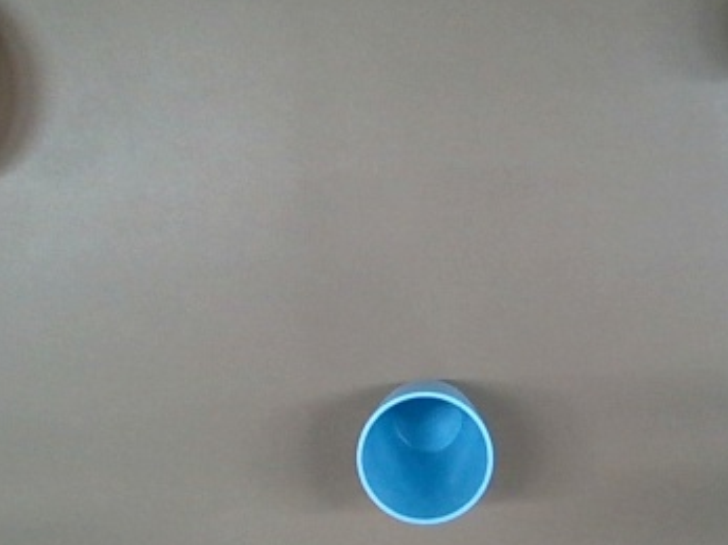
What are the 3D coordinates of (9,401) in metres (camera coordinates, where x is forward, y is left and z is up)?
(0.589, 0.251, -0.093)

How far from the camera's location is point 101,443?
585 mm

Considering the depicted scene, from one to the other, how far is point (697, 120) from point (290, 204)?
0.28 meters

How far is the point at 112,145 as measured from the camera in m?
0.57

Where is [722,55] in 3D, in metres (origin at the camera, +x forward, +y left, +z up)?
(0.530, -0.238, 0.144)

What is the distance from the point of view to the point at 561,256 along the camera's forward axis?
21.53 inches

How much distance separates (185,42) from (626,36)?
293mm

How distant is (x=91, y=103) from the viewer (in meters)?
0.57

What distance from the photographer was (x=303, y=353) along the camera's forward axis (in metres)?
0.57

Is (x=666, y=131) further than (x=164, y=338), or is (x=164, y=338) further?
(x=164, y=338)

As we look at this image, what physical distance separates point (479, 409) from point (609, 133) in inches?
8.17

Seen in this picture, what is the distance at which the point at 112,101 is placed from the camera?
57.1cm

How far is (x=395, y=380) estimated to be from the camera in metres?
0.56

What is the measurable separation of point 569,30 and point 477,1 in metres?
0.06

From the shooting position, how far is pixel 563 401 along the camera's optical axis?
21.73 inches

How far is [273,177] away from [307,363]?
130mm

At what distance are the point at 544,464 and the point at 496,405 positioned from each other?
5.4 centimetres

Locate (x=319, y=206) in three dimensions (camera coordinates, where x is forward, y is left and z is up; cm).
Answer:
(56.1, 2.9, 4.4)

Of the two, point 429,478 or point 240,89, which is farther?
point 240,89

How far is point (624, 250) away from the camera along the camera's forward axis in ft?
1.78

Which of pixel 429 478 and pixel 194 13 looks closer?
pixel 429 478
